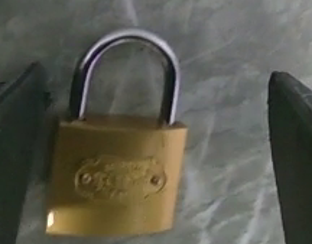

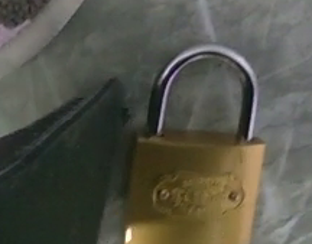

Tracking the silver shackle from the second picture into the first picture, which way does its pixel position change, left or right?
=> Left
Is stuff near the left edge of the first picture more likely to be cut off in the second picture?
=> No
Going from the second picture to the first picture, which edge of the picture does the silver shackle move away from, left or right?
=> Right
